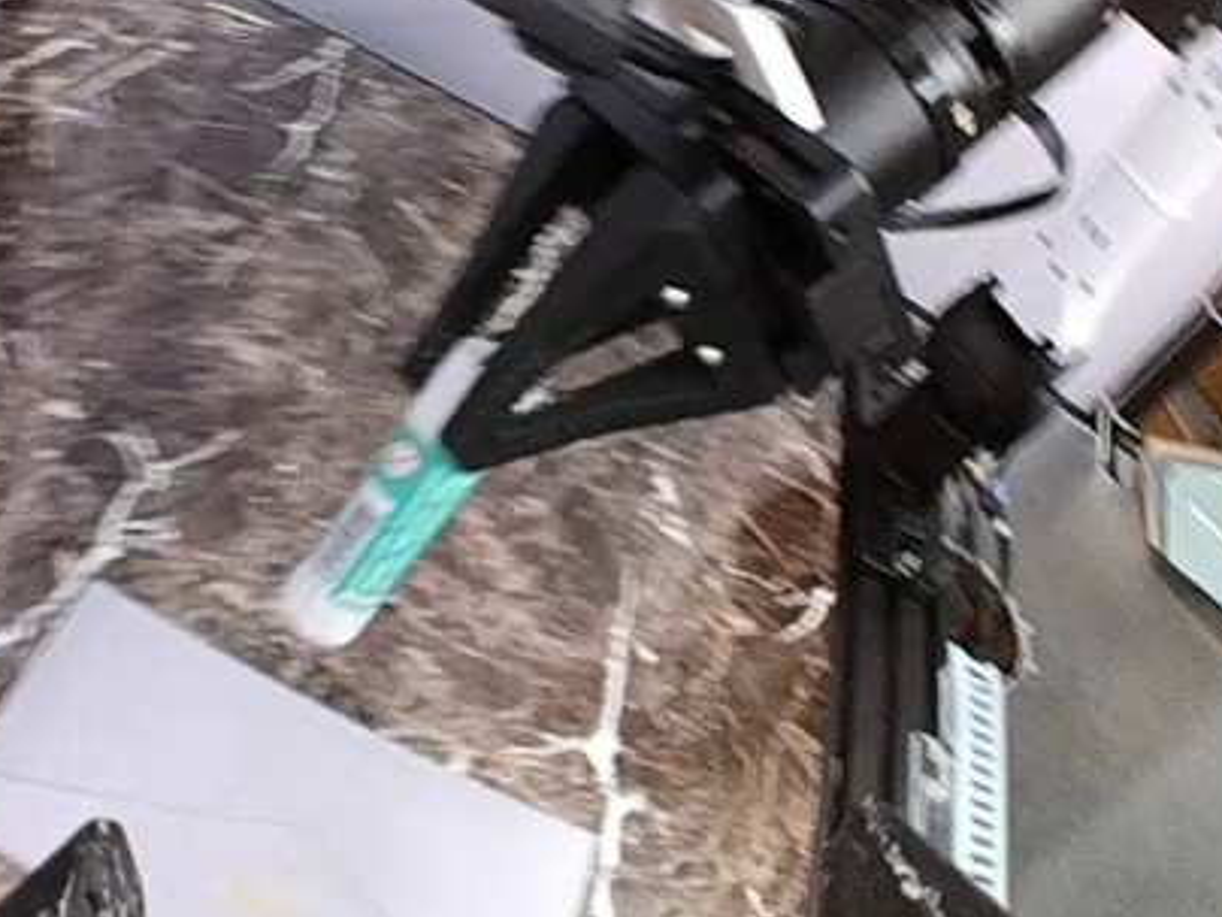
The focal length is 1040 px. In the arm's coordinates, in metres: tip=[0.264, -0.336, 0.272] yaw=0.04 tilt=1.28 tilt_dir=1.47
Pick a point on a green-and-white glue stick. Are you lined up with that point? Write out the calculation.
Green-and-white glue stick: at (418, 485)
Spot straight below the gripper: below the picture
Offset right in the picture ≈ 0.025 m
Offset up in the picture ≈ 0.125 m
Picture right, in the arm's axes = (cos(yaw), sin(yaw)) = (cos(0.04), sin(0.04)) = (0.999, 0.040)
Picture up, in the arm's axes = (-sin(yaw), cos(yaw)) = (-0.040, 0.999)
Move = offset right · picture right + offset up · picture up = 0.025 · (0.999, 0.040) + 0.125 · (-0.040, 0.999) = (0.020, 0.126) m
Target = tip + move = (0.264, -0.336) + (0.020, 0.126) = (0.284, -0.210) m
Distance to move = √(0.020² + 0.126²) = 0.128 m
Lined up (within 0.02 m)? 0.128 ≥ 0.02, so no
